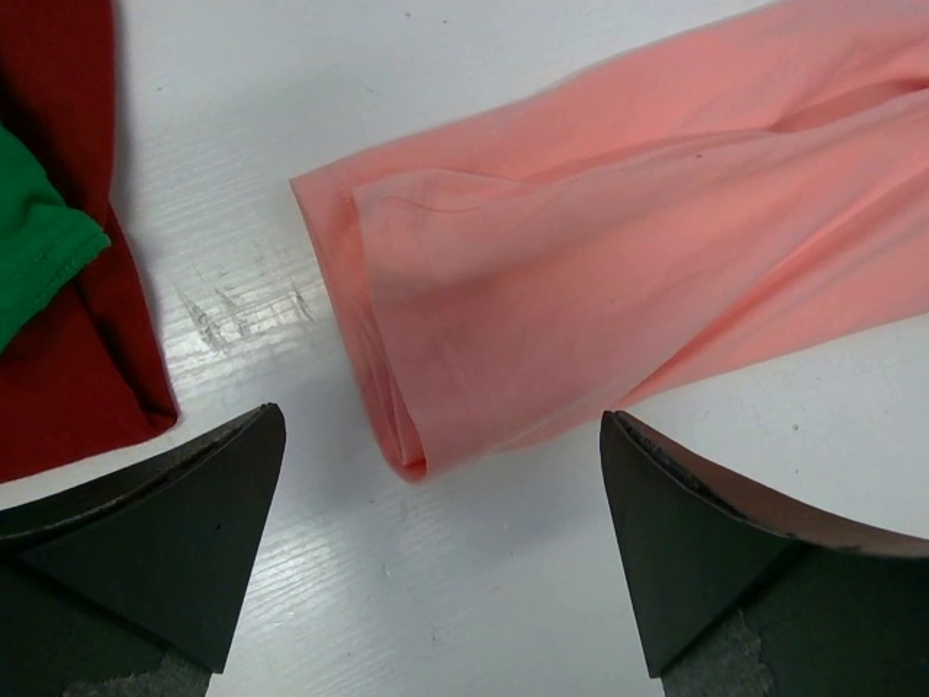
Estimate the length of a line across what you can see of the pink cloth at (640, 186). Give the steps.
True size ≈ 14.6 cm
Edges: (601, 66), (704, 376)
Apparent size = √((704 − 601)² + (376 − 66)²) = 327 px
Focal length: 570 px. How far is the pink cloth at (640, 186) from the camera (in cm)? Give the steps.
Distance from the camera = focal length × true size ÷ apparent size = 570 × 14.6 ÷ 327 = 25.4 cm
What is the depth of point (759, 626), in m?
0.070
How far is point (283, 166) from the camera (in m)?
0.230
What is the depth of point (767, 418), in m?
0.283
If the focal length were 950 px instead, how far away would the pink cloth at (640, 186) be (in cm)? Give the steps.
Distance from the camera = focal length × true size ÷ apparent size = 950 × 14.6 ÷ 327 = 42.4 cm
